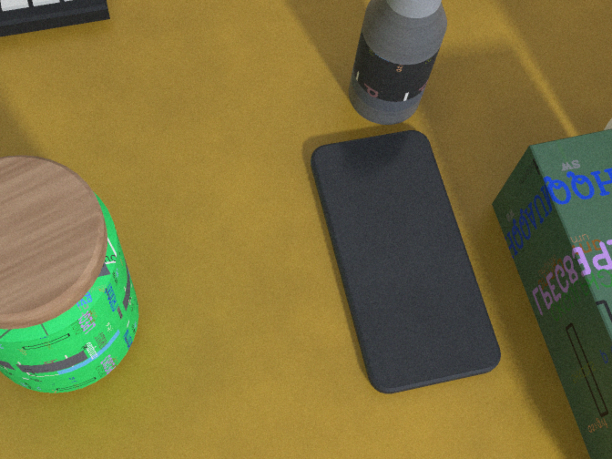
Next: the jar seen at x=31, y=271 or the phone seen at x=402, y=262, which is closer to the camera?
=> The jar is in front.
Next: the point at x=359, y=222 or the point at x=107, y=242, which is closer to the camera?
=> The point at x=107, y=242 is in front.
Next: the point at x=362, y=260 or the point at x=596, y=295, which is closer to the camera?
=> The point at x=596, y=295 is in front.
What's the camera depth reading for the point at x=405, y=373? Give it in cm. No need to be exact.
=> 44 centimeters, roughly.
How far is the point at x=351, y=154 from where the picture was taken? Give it in cm. No need to be exact.
=> 50 centimeters or so.
How far does the point at x=415, y=348 lie from the point of view of this shot? Give it in cm. No need to be exact.
=> The camera is 45 centimeters from the point at x=415, y=348.
What is the distance between the phone seen at x=402, y=262 and the jar seen at x=31, y=271, measured point to point? Give it in cm. No need to be exact.
=> I'd say 21 centimeters.
Measure the straight-line distance from the point at x=107, y=242 to the point at x=359, y=222. Give it in cm. No need to be exact.
=> It comes to 17 centimeters.
